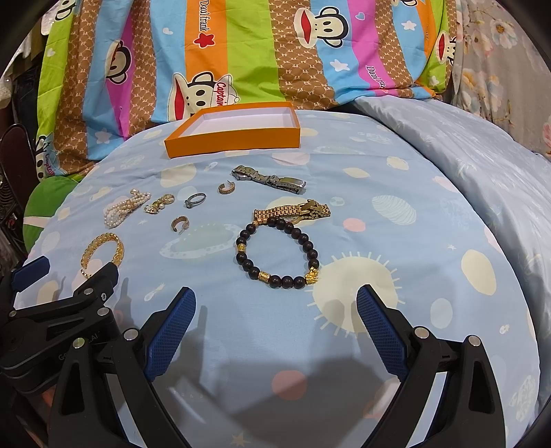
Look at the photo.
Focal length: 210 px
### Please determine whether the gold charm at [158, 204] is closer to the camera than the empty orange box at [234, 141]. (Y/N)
Y

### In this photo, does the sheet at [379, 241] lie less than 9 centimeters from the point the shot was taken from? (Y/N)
N

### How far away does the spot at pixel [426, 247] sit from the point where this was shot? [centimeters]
15.7 centimeters

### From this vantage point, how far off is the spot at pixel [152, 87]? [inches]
19.3 inches

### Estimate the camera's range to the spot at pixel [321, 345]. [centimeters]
11.3 centimeters

